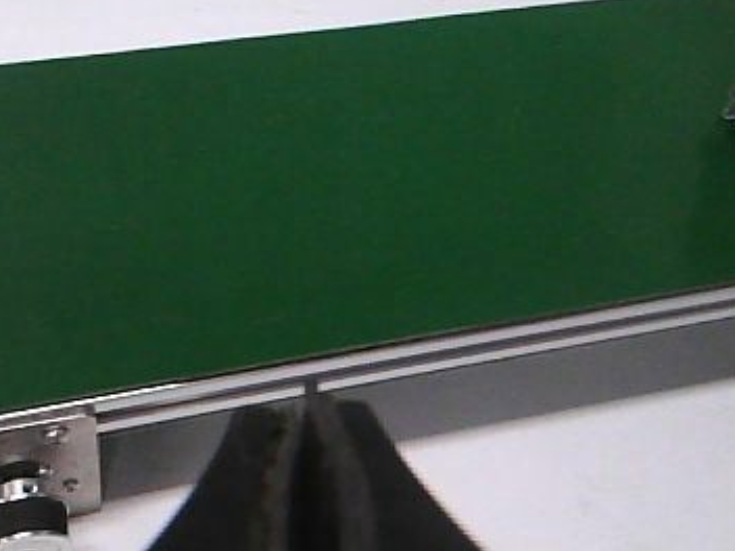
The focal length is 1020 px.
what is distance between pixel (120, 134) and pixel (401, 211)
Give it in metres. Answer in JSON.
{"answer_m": 0.106}
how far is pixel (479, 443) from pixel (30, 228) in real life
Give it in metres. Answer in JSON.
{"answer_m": 0.180}
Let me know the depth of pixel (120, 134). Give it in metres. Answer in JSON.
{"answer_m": 0.364}
